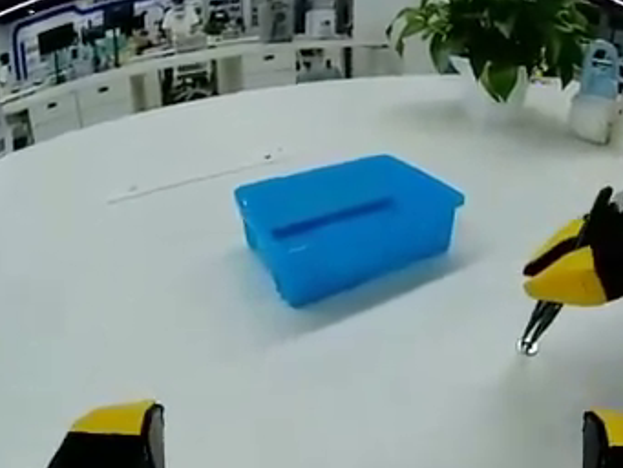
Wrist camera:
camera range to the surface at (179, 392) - 222 millimetres.
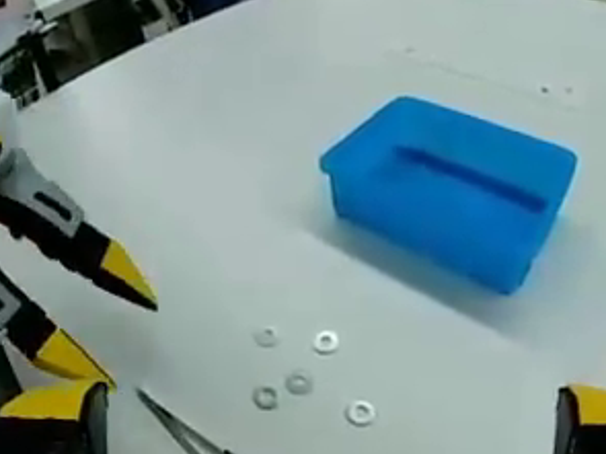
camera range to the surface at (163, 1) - 2002 millimetres.
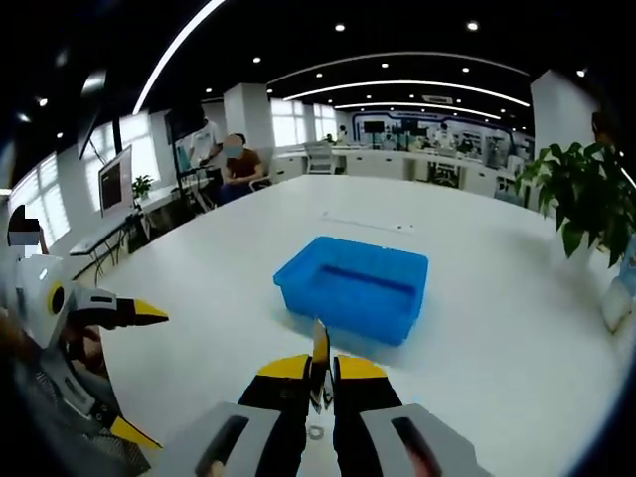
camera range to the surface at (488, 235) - 401 millimetres.
